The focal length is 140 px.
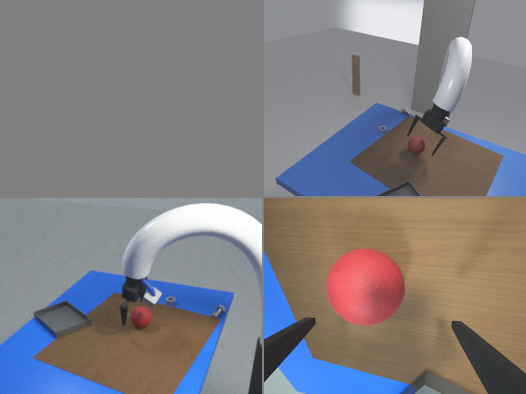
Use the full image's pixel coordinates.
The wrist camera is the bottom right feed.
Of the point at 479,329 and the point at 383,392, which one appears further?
the point at 383,392

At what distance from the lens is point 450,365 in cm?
19.6

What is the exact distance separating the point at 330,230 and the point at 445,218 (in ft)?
0.363

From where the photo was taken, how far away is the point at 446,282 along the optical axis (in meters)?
0.141

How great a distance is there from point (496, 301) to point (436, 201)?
105mm

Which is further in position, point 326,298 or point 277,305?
point 277,305

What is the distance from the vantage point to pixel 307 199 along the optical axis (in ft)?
0.452

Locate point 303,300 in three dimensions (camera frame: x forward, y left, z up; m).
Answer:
(0.212, 0.135, -0.006)

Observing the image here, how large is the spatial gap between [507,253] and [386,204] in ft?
0.355

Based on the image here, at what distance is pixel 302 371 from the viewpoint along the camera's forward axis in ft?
1.117

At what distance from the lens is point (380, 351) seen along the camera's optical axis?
0.223 m

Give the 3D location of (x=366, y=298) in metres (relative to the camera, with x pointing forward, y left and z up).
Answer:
(0.096, 0.019, -0.002)

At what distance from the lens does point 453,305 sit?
0.151 m

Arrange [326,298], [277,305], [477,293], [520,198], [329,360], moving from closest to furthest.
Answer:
[520,198] → [477,293] → [326,298] → [277,305] → [329,360]

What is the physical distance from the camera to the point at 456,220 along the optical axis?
0.114 metres

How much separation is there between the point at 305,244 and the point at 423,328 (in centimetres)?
16.9

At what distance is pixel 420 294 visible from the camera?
0.156 m
